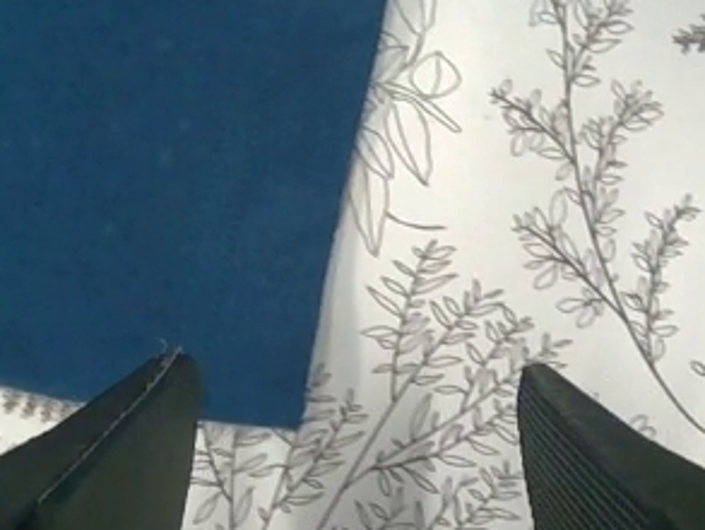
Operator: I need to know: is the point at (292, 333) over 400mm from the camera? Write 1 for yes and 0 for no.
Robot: 0
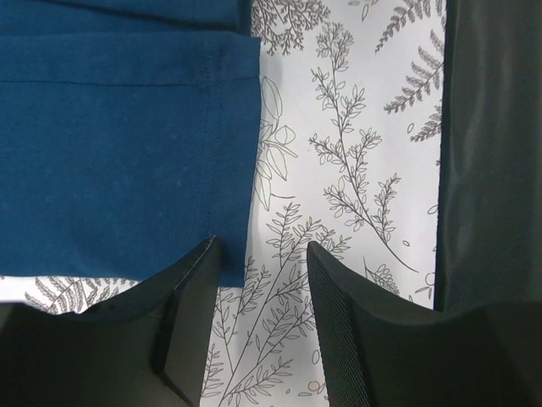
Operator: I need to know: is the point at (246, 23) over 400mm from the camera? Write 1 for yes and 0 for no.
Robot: 0
